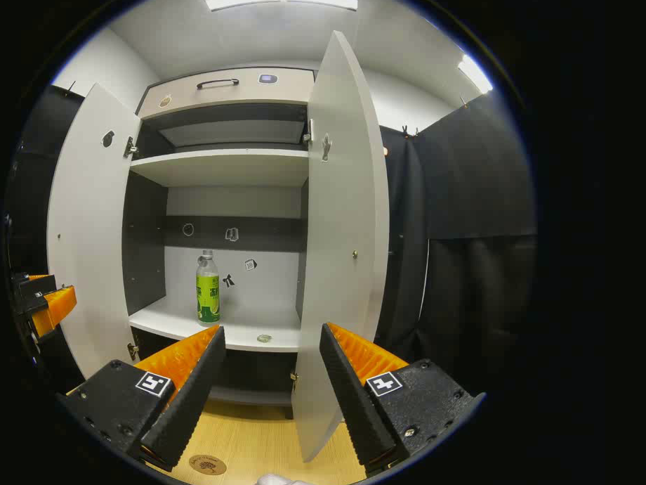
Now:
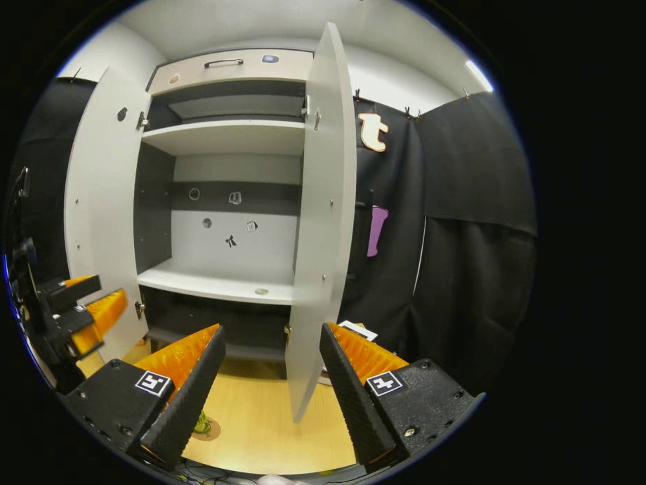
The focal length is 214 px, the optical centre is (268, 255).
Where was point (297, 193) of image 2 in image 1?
[300, 226]
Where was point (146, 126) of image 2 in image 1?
[135, 153]
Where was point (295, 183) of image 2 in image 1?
[296, 216]
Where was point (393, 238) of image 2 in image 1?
[398, 267]
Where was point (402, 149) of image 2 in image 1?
[402, 171]
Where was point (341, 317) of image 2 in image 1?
hidden
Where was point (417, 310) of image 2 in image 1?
[423, 335]
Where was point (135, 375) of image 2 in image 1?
on the gripper
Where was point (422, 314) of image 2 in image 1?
[429, 338]
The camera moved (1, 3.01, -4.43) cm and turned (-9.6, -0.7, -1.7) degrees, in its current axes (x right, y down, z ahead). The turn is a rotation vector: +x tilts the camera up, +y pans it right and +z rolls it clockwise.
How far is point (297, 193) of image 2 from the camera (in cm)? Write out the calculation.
In image 1: (300, 226)
Lens distortion: too large to triangulate
Depth by eye ≈ 69.2 cm
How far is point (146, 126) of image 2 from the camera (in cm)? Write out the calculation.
In image 1: (135, 153)
Lens distortion: too large to triangulate
Depth by eye ≈ 41.6 cm
